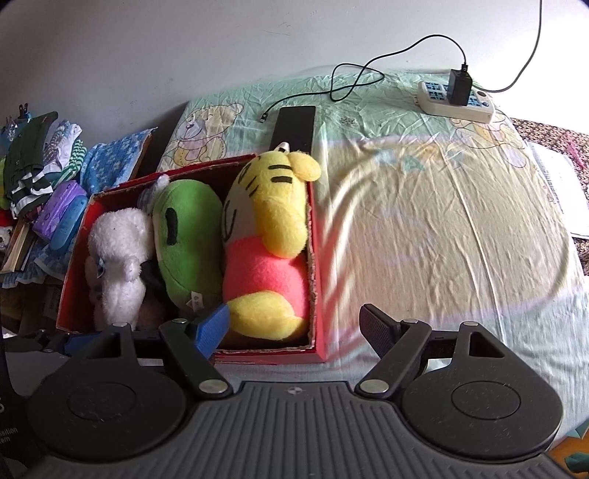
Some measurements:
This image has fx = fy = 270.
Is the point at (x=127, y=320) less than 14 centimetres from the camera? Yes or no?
no

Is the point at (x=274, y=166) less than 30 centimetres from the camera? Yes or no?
yes

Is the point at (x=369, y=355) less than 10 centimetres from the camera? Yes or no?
no

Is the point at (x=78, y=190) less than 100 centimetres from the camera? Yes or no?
yes

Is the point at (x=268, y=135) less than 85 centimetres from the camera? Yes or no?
yes

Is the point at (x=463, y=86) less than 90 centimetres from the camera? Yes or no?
yes

